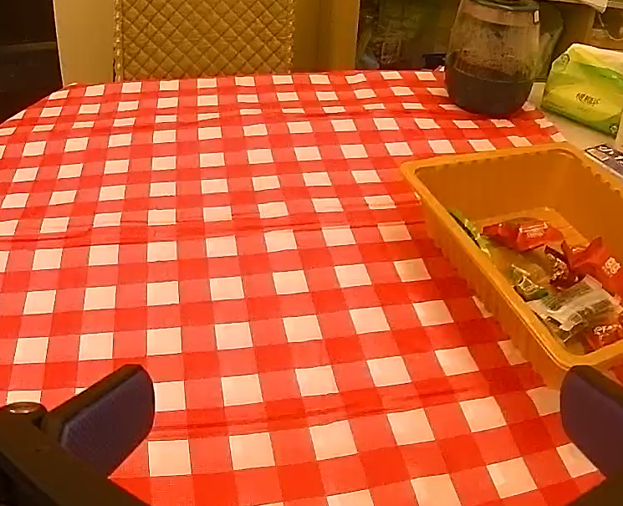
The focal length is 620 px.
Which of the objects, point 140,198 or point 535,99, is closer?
point 140,198

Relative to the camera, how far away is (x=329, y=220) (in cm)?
60.8

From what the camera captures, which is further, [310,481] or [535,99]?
[535,99]

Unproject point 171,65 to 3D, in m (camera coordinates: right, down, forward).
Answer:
(-0.333, -0.433, 1.388)

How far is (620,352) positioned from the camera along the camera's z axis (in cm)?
39.0

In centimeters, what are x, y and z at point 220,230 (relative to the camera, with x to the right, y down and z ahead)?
(-8.7, -2.1, 58.8)

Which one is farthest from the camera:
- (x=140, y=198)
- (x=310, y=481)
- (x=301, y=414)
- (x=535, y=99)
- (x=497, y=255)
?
(x=535, y=99)

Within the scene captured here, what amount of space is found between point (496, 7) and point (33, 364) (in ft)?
2.200

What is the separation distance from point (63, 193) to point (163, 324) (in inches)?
9.09

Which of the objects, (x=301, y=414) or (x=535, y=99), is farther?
(x=535, y=99)

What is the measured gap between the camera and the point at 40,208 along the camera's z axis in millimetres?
603

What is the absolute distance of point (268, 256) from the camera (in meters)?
0.561

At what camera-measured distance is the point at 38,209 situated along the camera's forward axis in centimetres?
60.3

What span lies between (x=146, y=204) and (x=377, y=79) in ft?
1.430

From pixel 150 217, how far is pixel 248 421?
0.857 ft

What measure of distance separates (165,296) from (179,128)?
296 mm

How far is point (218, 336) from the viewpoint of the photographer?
48.3 centimetres

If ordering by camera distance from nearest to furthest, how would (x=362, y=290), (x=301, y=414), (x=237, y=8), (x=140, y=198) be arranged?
(x=301, y=414)
(x=362, y=290)
(x=140, y=198)
(x=237, y=8)

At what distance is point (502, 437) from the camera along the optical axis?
1.344ft

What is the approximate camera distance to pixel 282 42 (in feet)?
4.626

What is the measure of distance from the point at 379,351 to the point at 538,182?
28.2 centimetres

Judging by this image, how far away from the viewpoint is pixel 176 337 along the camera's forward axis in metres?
0.480

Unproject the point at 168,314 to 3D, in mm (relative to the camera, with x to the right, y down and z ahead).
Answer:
(-117, 51, 499)
